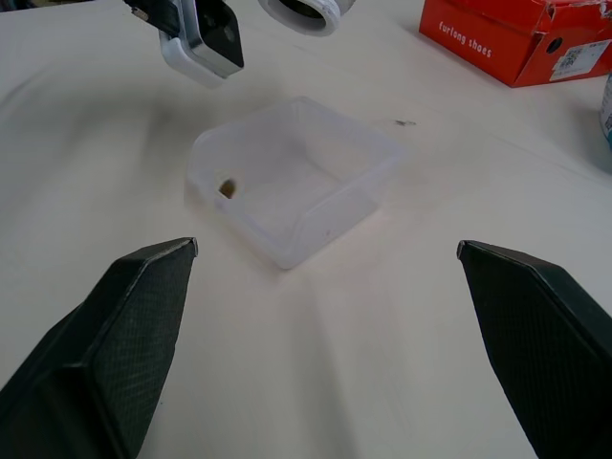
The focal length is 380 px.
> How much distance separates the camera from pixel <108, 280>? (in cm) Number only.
6.7
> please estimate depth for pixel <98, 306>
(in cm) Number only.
6.2
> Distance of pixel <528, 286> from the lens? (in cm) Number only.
7.1
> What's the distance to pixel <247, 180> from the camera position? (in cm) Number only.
27.6
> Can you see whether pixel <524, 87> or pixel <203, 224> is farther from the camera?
pixel <524, 87>
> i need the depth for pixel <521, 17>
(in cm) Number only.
38.1
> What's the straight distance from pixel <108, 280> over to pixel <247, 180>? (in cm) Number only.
21.4
